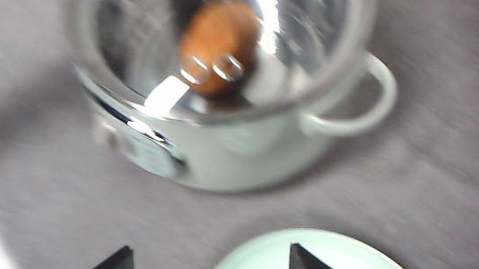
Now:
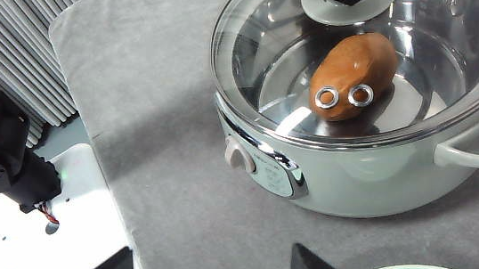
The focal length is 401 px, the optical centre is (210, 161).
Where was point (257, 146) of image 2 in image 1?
[131, 125]
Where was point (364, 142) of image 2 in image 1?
[240, 116]
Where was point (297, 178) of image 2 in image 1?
[178, 157]
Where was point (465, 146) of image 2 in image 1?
[327, 116]
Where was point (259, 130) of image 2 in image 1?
[131, 107]
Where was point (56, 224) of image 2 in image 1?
out of view
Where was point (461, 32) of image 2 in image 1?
[317, 3]
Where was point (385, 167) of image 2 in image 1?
[260, 141]
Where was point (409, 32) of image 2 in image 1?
[270, 2]
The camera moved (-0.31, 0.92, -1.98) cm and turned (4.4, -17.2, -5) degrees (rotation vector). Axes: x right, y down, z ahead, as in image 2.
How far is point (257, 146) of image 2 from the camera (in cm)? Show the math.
In image 1: (131, 125)
Lens distortion: small
Without the rotation = (131, 125) rotated by (-4.4, 17.2, 5) degrees = (255, 155)
Parallax in y = 155 - 146 = 9 px, too small to triangulate
Estimated depth ~ 32.6 cm
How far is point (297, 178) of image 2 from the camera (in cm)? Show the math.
In image 1: (178, 157)
Lens distortion: small
Without the rotation = (178, 157) rotated by (-4.4, 17.2, 5) degrees = (299, 191)
Parallax in y = 191 - 178 = 13 px
Pixels from centre = 191 - 161 = 30 px
Depth = (focal length * move down - pixels from centre * move ahead) / parallax = (401 * 0.92 - 30 * (-1.98)) / 13 = (368.92 - (-59.4)) / 13 = 428.32 / 13 = 32.9 cm
